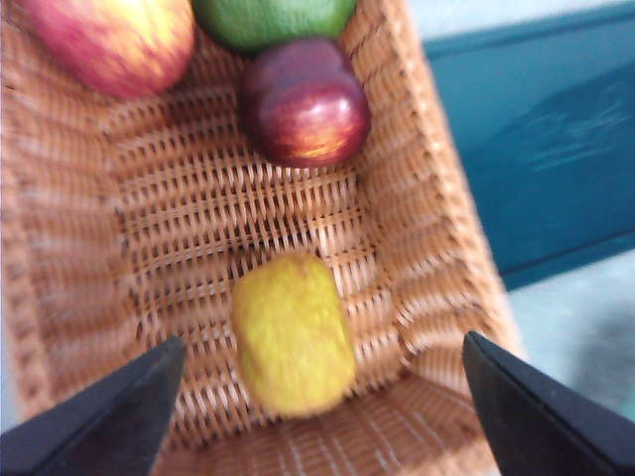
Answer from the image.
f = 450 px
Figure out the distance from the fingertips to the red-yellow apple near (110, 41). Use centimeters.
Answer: 16.4 cm
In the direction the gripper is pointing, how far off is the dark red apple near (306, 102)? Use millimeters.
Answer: 106 mm
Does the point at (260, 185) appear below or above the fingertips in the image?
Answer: above
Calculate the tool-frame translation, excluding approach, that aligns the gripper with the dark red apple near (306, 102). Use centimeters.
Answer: left 1.0 cm, then up 5.7 cm
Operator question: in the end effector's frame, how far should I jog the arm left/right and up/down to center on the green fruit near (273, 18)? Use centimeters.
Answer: left 2.6 cm, then up 9.4 cm
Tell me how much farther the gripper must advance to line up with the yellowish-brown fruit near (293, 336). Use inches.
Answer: 2.2 in
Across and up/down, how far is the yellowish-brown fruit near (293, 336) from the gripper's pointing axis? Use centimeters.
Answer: left 1.4 cm, then down 3.3 cm
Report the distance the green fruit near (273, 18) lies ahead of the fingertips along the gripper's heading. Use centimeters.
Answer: 13.8 cm
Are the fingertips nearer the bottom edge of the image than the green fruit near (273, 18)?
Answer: yes
